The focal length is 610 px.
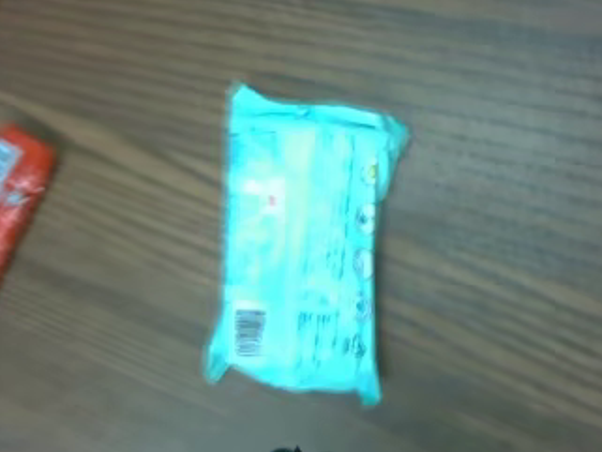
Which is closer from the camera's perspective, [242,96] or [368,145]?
[368,145]

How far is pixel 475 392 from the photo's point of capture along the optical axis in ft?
0.871

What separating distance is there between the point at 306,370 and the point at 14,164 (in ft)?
0.556

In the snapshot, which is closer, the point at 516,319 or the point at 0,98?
the point at 516,319

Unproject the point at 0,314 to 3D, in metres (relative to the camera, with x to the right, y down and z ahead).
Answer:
(-0.149, 0.044, 0.301)

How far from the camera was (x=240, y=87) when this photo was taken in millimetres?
284

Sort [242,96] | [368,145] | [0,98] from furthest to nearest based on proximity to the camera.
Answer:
[0,98], [242,96], [368,145]

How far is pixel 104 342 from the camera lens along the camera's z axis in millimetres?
292

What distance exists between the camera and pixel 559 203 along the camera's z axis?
0.862ft

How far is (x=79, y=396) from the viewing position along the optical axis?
0.962 ft

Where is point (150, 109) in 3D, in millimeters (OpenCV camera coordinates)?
(-71, -55, 292)

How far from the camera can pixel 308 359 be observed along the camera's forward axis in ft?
0.846

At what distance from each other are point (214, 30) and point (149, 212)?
9.0cm

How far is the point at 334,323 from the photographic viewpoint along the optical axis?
257mm

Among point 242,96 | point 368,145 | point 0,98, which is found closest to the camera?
point 368,145

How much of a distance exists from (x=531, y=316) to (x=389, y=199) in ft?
0.265

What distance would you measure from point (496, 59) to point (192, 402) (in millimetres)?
209

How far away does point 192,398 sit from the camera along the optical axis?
28.5 centimetres

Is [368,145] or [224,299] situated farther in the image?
[224,299]

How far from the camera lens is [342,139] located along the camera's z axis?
0.256 metres

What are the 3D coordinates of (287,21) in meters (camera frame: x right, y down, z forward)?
(-0.006, -0.093, 0.283)

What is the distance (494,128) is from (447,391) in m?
0.118

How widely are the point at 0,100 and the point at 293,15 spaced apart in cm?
15.0
